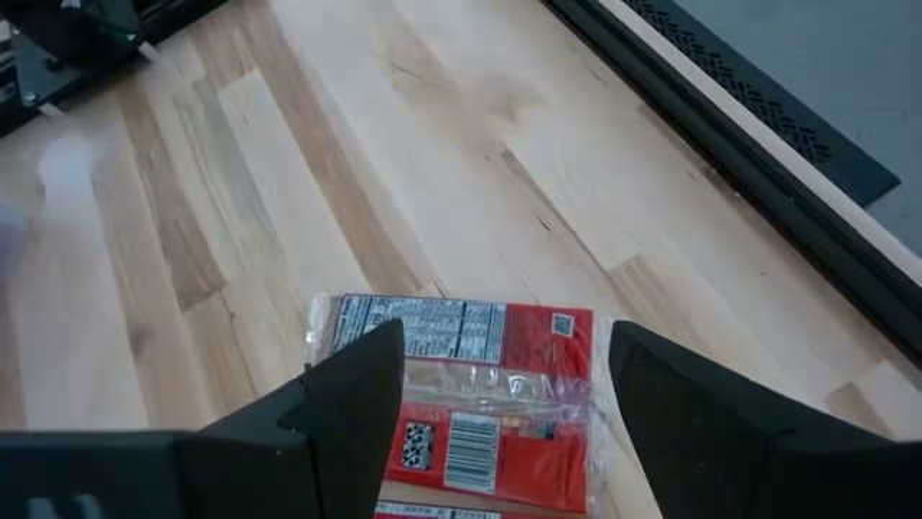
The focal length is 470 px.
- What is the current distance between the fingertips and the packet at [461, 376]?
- Right now, the packet at [461, 376] is 16.9 cm from the gripper tips.
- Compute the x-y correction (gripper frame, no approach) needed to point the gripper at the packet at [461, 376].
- In gripper coordinates, pointing the fingers straight at the packet at [461, 376] calls for a shift of 1.2 cm to the left and 10.2 cm down.
